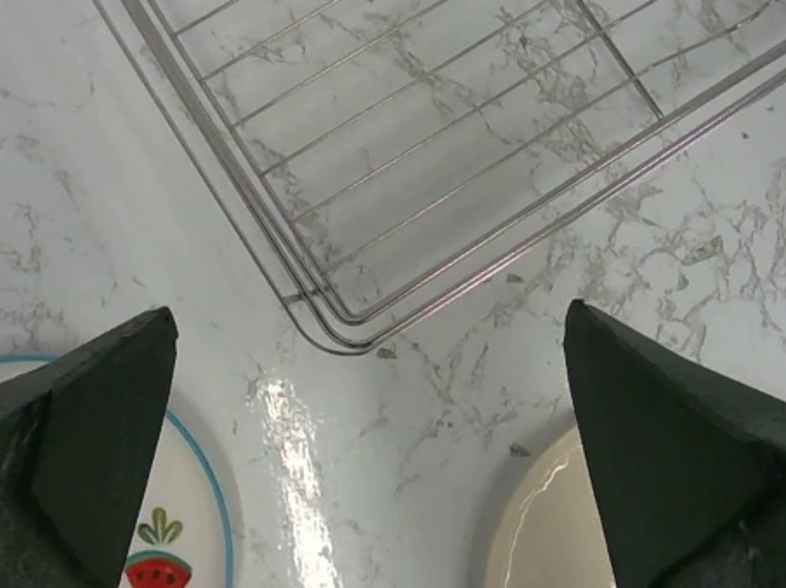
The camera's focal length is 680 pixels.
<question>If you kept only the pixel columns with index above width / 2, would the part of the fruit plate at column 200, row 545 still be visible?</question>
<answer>no</answer>
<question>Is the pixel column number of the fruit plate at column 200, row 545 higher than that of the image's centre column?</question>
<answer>no</answer>
